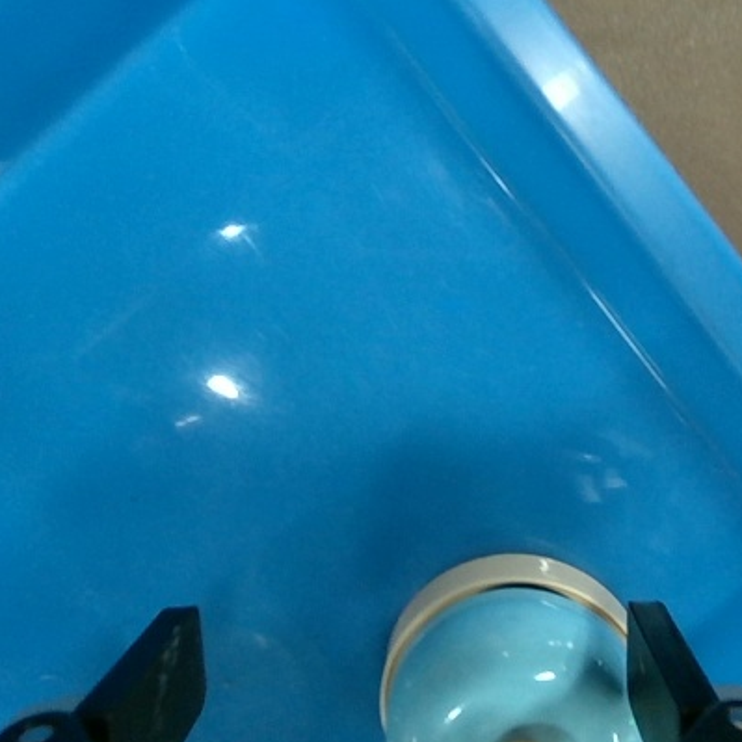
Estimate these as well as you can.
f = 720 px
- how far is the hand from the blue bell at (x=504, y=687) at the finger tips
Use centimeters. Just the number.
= 2.6
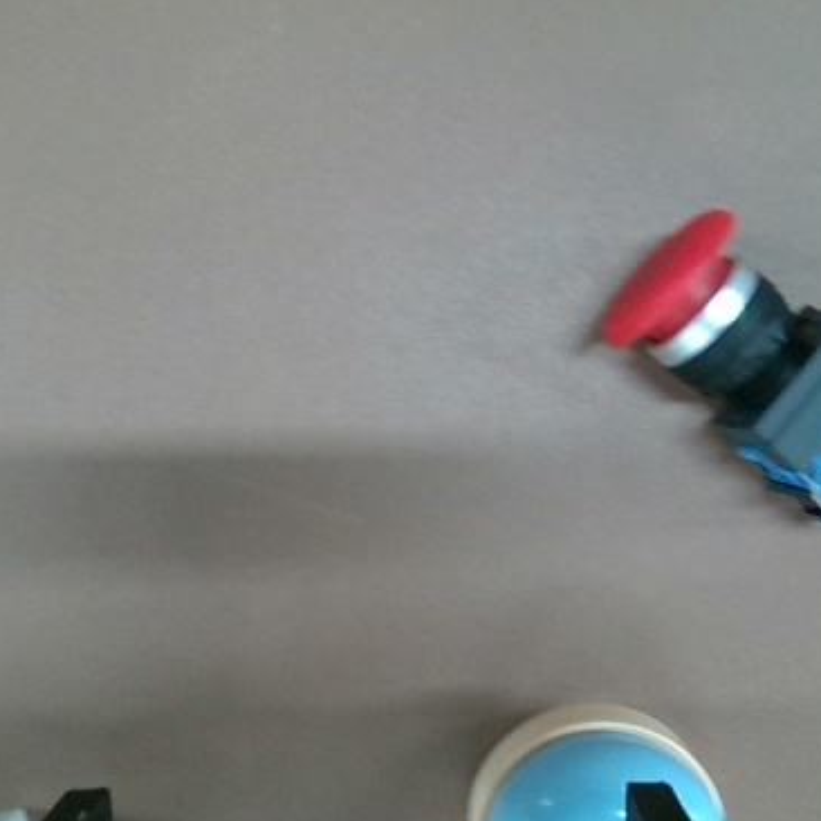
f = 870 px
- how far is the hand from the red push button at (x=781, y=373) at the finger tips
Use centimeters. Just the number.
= 12.6
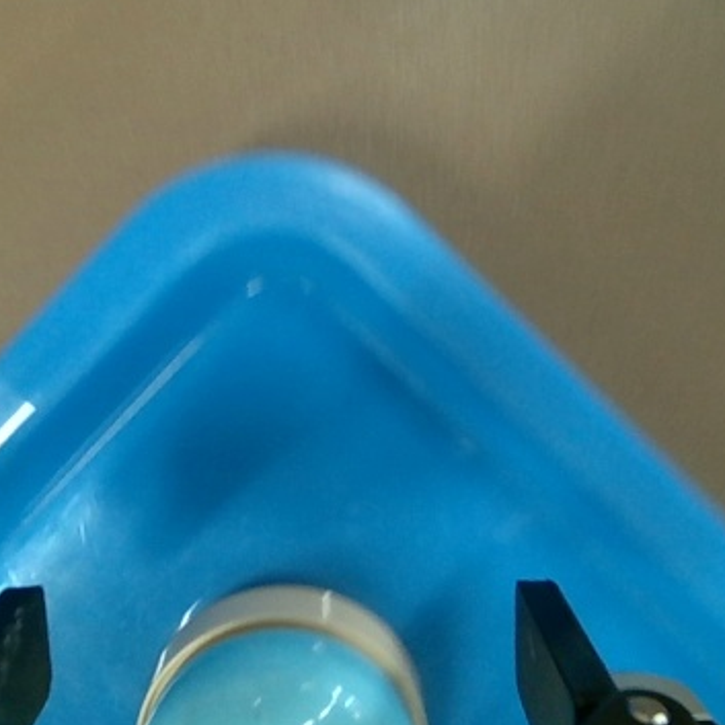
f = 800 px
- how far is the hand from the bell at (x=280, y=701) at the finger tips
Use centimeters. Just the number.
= 1.9
